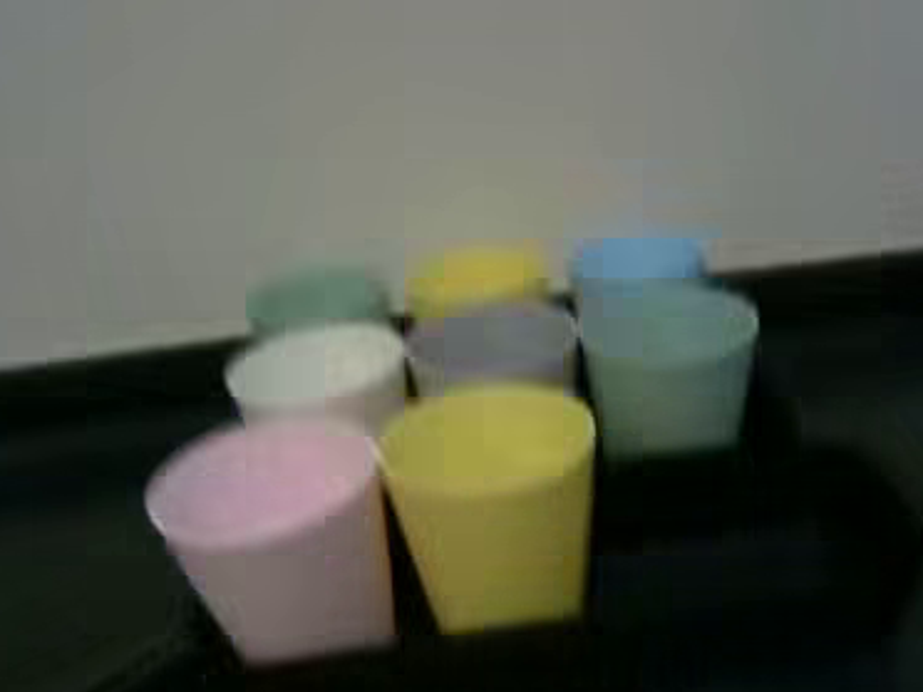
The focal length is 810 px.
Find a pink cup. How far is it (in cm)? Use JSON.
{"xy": [261, 497], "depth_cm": 30.3}
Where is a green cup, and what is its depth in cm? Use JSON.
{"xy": [318, 296], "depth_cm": 48.5}
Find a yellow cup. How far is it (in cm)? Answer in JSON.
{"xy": [490, 450], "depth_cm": 30.5}
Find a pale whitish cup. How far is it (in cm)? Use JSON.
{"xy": [323, 370], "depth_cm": 38.7}
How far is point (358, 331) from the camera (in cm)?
39.0
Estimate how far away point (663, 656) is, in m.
0.289
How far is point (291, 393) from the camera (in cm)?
38.1
